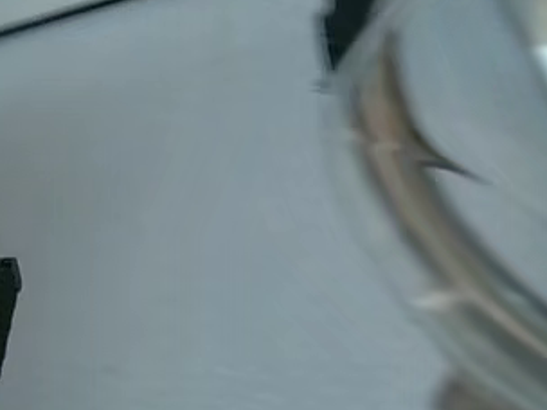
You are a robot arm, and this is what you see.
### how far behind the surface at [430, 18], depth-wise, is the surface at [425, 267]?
2.3 inches.

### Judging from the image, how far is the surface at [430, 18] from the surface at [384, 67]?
1.7 inches.

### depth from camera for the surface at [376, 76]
15.1 inches.

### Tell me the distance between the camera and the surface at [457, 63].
13.3 inches.

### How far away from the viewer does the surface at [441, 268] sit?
15.5 inches.

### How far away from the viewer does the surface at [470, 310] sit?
15.2 inches.

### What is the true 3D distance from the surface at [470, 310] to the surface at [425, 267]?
1.3 inches.

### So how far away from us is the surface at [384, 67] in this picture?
14.8 inches.

